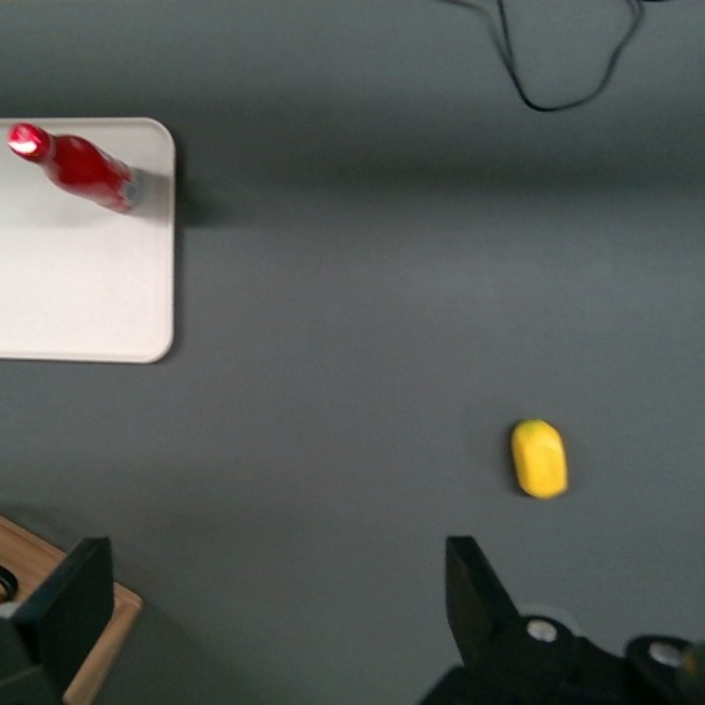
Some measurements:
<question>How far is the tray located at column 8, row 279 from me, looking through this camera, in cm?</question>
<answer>64.9</answer>
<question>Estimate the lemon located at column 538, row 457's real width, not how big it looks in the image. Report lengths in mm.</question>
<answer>53</answer>
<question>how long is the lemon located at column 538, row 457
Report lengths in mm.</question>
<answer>83</answer>
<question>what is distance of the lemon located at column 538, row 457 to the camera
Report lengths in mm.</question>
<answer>574</answer>
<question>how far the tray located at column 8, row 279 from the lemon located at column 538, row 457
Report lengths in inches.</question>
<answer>24.2</answer>
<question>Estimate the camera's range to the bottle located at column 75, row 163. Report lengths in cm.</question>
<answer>49.5</answer>
